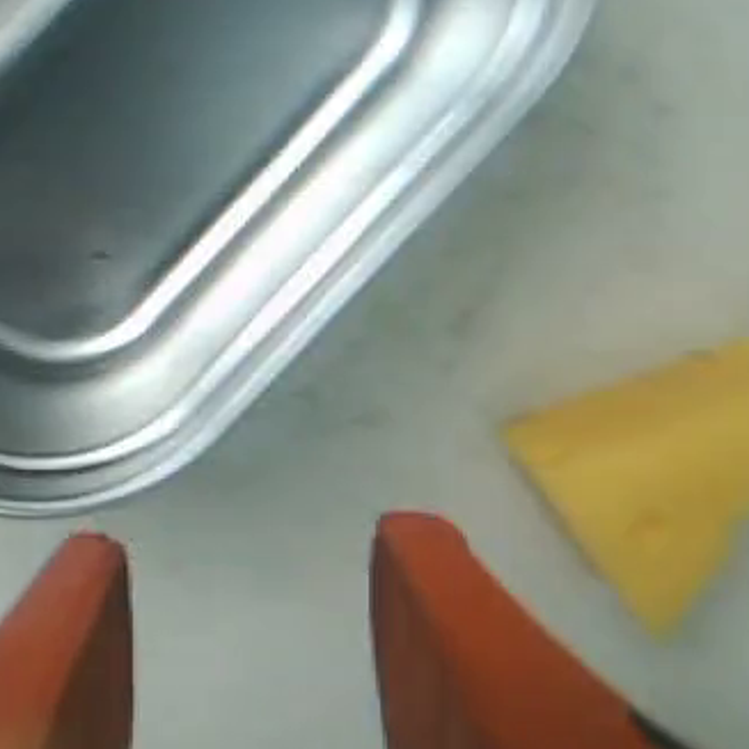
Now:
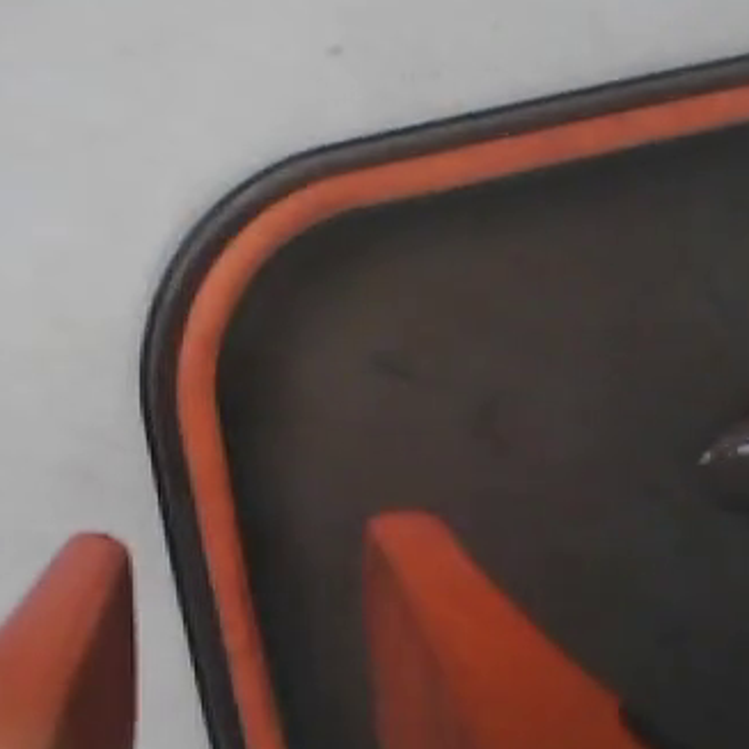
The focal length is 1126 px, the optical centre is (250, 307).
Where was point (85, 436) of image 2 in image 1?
out of view
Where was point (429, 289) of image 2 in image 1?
out of view
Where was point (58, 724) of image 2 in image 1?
on the gripper
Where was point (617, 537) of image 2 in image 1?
out of view
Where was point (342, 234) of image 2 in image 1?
out of view
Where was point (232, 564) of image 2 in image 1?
out of view
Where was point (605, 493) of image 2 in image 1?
out of view
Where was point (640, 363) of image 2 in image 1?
out of view
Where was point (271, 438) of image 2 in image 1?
out of view
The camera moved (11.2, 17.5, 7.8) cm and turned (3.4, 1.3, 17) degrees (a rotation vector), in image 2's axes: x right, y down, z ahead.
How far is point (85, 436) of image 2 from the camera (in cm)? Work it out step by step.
Same point in image 1: out of view, so can't triangulate
Depth ≈ 19.9 cm
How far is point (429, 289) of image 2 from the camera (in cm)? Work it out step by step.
Same point in image 1: out of view, so can't triangulate
Depth ≈ 20.7 cm
